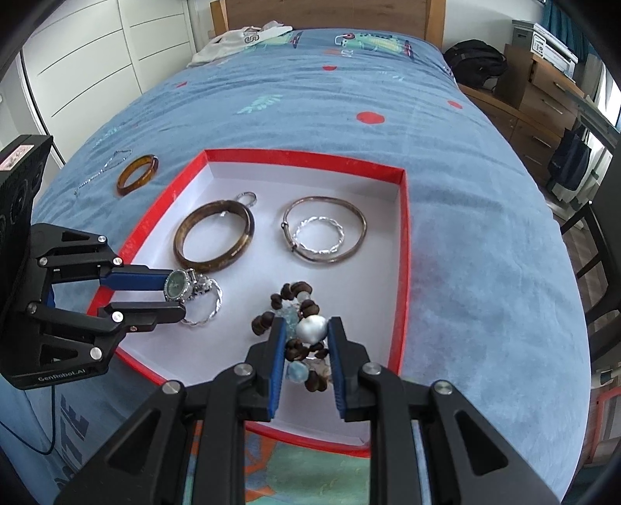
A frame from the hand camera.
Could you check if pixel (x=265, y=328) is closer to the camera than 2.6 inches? Nope
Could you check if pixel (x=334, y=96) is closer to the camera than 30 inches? Yep
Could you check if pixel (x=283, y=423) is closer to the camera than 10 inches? Yep
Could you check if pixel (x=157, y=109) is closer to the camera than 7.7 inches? Nope
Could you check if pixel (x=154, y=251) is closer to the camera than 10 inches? Yep
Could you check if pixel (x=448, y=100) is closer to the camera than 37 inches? Yep
